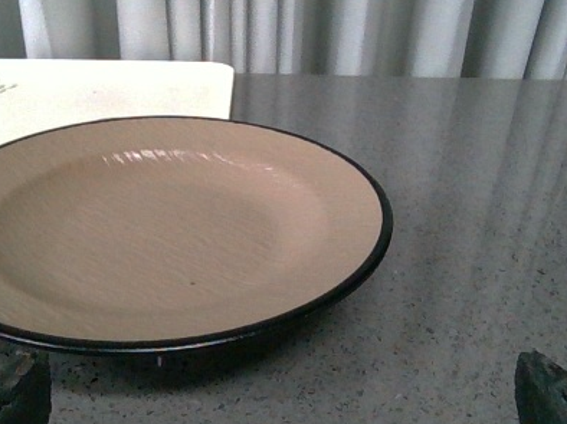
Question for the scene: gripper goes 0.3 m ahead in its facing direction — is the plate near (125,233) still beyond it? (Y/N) N
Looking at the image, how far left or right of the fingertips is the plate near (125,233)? Best guess: 0.062 m left.
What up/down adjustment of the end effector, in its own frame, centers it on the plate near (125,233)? It's 0.084 m down.
